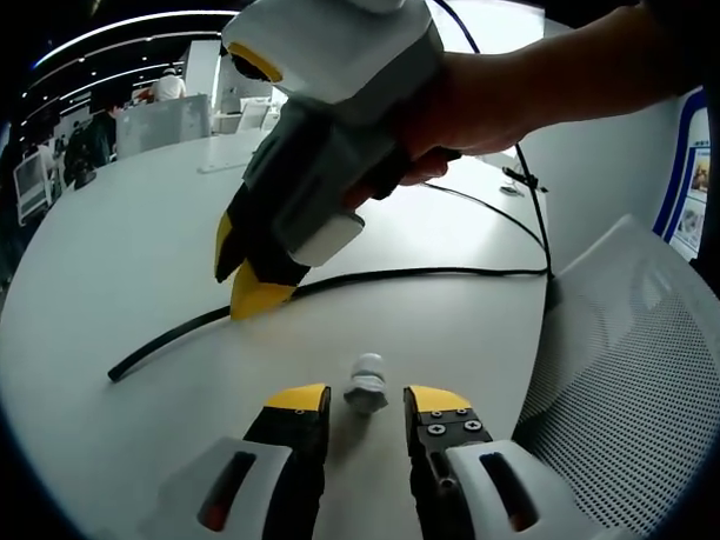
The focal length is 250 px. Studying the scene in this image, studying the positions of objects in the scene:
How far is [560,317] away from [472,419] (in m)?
0.248

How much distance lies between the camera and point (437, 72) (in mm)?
70

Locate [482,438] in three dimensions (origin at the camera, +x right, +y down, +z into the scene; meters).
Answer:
(0.041, 0.057, 0.062)

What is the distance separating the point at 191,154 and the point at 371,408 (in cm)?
75.8

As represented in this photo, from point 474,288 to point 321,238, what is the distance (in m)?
0.193

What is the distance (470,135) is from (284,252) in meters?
0.100

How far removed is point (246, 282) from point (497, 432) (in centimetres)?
17.7

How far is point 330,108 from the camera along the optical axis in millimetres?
76

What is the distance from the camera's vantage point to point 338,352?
154 mm

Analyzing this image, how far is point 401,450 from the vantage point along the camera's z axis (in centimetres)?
10.7

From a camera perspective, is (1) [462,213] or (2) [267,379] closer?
(2) [267,379]

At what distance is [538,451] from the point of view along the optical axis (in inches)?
4.12

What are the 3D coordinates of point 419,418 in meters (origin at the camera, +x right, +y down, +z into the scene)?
(0.022, 0.056, 0.081)

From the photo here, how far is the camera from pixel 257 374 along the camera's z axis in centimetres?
12.9

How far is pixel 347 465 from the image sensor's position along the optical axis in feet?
0.317

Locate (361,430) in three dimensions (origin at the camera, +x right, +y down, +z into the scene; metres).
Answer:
(0.000, 0.086, 0.114)

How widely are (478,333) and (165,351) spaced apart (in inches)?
9.40

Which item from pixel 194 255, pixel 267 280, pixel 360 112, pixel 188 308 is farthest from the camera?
pixel 194 255

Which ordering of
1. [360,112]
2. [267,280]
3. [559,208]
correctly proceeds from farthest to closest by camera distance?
[559,208] > [267,280] > [360,112]

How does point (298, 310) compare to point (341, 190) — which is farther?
point (298, 310)

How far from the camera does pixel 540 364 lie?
0.178 meters

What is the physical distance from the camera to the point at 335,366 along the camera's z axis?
0.478 feet

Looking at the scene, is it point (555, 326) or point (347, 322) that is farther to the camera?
point (555, 326)
